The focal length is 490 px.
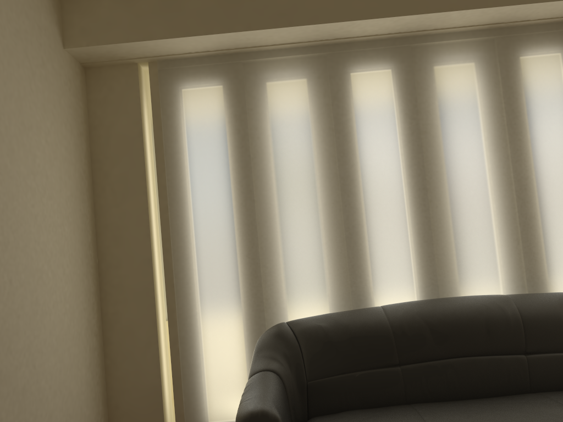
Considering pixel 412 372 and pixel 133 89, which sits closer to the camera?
pixel 412 372

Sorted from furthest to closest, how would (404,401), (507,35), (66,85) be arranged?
(507,35) > (66,85) > (404,401)

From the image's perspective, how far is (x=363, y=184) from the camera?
3.10 metres

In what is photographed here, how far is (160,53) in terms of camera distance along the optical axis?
3.10m

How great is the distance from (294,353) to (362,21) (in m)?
1.97

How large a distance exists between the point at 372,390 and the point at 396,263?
83cm

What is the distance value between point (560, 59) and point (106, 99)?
295cm

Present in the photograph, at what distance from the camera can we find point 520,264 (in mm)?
3055

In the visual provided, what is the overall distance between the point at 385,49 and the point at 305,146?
2.69 ft

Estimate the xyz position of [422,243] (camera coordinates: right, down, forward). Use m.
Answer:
(0.89, 0.20, 3.07)

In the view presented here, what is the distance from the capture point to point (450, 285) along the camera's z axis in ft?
10.0

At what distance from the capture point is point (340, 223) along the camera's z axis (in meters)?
3.09

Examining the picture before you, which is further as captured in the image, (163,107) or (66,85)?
(163,107)

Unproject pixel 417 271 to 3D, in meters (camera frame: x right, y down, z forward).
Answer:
(0.85, 0.38, 3.06)

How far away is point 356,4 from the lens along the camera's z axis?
2.89 metres

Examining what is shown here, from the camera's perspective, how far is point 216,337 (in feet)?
10.0

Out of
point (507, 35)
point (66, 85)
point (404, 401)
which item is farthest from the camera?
point (507, 35)

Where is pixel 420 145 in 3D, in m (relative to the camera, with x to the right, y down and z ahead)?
(0.89, -0.42, 3.11)

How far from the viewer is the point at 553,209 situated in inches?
121

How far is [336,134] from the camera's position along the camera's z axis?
3.13 m

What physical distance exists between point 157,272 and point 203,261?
352 mm

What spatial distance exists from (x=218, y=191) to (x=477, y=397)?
189 centimetres

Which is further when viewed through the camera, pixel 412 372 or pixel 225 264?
pixel 225 264
